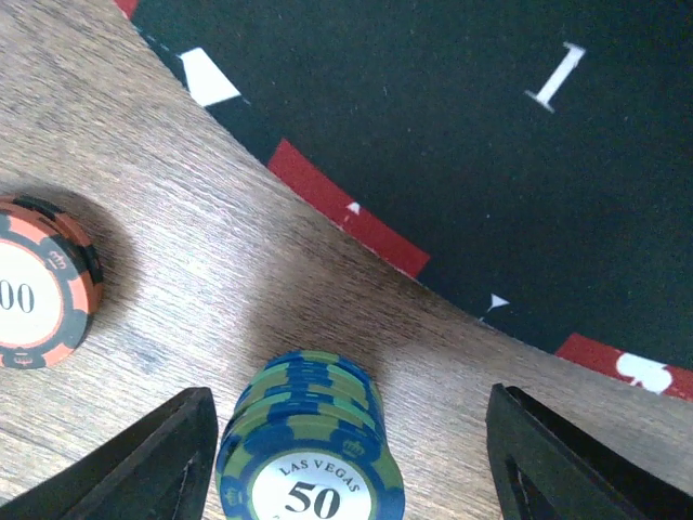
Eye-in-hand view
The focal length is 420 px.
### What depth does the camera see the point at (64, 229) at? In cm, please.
10.3

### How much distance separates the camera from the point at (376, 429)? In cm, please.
9.1

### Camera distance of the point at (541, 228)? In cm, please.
9.8

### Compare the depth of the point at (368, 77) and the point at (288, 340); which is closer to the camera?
point at (368, 77)

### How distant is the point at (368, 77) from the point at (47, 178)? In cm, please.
8.3

